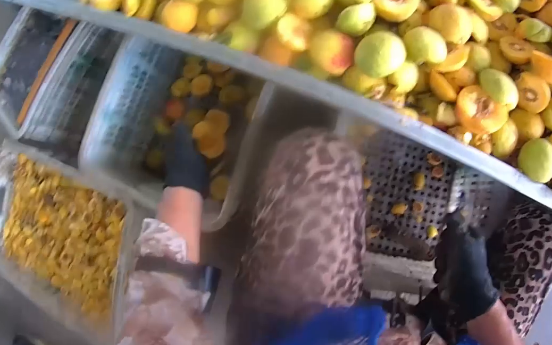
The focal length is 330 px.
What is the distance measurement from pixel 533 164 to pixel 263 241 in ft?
1.190

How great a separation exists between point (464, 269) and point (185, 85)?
2.512 feet

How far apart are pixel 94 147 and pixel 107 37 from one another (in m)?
0.362

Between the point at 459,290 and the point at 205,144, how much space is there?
46.3 centimetres

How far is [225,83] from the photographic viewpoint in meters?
0.838

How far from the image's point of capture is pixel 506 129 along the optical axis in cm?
34.1

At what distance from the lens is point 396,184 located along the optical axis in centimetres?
78.2

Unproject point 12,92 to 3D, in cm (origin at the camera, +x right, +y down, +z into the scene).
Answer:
(-72.3, -20.4, 65.5)

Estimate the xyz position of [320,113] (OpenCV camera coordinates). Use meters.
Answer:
(0.095, -0.127, 0.687)

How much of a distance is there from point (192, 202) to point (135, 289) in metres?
0.159

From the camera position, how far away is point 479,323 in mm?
332

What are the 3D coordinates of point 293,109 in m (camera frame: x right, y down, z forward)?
(0.039, -0.139, 0.715)

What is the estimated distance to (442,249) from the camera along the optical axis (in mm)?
428

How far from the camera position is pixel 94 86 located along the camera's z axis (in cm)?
88.6

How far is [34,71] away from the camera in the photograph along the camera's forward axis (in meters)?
0.695

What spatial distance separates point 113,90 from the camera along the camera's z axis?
24.47 inches

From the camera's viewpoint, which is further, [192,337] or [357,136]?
[357,136]

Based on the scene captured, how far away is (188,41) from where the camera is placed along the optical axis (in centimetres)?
40.2

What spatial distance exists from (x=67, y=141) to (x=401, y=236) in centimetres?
100.4
